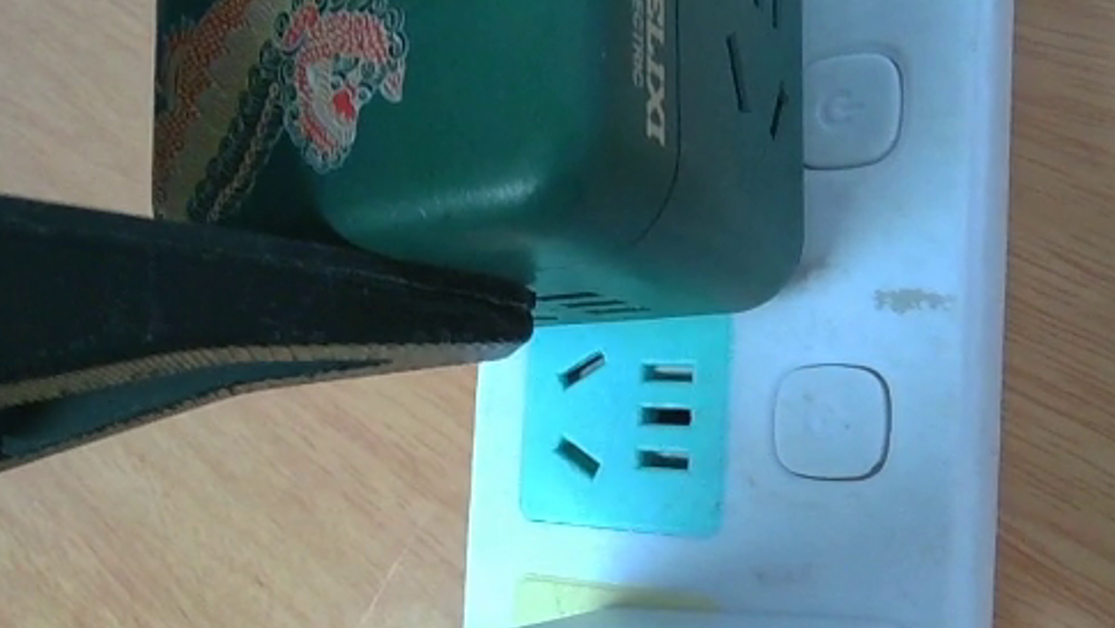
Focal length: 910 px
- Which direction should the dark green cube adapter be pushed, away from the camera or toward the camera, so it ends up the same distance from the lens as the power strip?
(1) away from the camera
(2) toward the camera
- 1
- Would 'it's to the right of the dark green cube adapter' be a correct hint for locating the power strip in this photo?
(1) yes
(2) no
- 1
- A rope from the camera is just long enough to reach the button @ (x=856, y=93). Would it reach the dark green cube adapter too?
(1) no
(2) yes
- 2
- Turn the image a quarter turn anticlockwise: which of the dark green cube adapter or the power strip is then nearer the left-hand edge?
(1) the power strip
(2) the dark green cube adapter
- 2
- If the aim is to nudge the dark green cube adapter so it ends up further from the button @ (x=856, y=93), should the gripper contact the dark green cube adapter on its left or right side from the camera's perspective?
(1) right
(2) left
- 1
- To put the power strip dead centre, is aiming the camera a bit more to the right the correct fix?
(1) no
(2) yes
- 2
